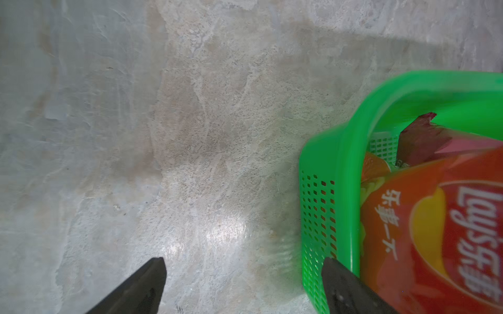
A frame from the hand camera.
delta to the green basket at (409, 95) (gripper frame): right 4 inches, up 3 inches, forward 3 inches
